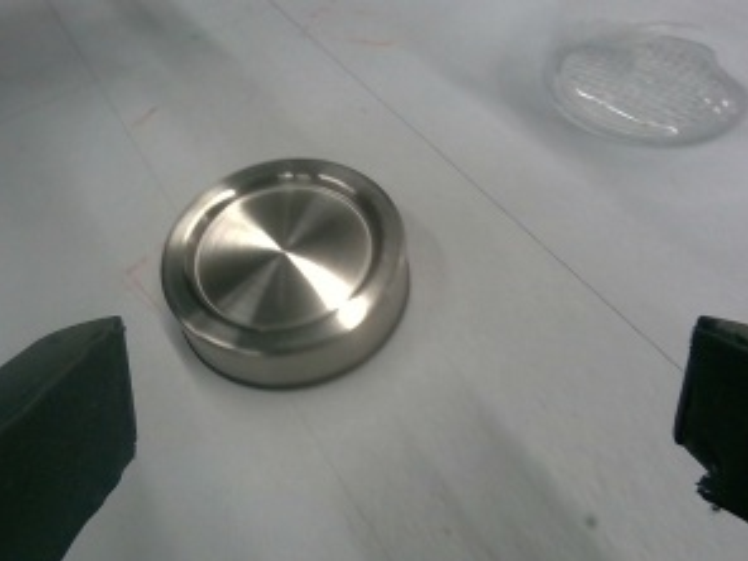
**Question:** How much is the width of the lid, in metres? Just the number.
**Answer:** 0.069

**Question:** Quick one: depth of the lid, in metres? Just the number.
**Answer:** 0.155

